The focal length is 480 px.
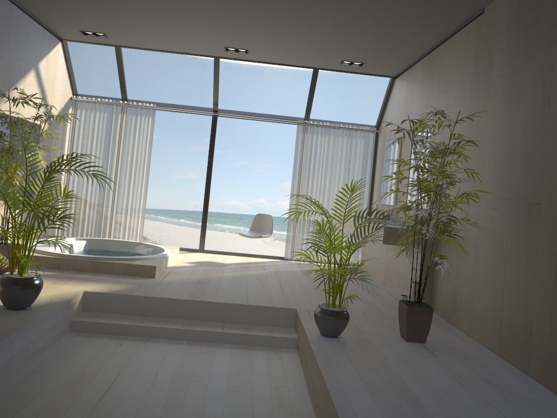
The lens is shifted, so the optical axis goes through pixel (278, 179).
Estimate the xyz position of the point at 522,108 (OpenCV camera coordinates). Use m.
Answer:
(1.73, -0.51, 3.42)

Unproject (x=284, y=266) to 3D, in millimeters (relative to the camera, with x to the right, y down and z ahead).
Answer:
(78, 1181, 6590)

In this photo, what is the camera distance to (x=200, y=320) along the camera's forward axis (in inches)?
164

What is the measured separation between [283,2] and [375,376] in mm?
3297

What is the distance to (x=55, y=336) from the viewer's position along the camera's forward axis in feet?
11.7

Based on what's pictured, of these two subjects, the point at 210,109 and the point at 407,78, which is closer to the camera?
the point at 407,78

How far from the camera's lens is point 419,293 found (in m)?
3.63

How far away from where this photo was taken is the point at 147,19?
17.4ft

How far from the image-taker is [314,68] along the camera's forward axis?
6.62m

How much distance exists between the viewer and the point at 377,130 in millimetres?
7203

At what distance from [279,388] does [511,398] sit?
1.37 metres

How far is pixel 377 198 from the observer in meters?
7.04

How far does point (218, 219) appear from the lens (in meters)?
17.4

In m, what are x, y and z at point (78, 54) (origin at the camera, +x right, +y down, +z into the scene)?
(-6.37, -4.01, 15.35)

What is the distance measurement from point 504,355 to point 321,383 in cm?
145

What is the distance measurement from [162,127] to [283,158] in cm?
442

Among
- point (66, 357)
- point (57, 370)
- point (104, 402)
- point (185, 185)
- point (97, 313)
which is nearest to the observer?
point (104, 402)

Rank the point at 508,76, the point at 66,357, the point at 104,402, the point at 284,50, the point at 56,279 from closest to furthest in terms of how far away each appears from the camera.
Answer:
the point at 104,402 < the point at 66,357 < the point at 508,76 < the point at 56,279 < the point at 284,50

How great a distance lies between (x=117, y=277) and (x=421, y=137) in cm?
359

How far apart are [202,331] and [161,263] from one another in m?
1.55

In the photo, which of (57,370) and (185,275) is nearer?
(57,370)

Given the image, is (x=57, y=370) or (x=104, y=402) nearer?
(x=104, y=402)

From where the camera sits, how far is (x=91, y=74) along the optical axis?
15.6 metres
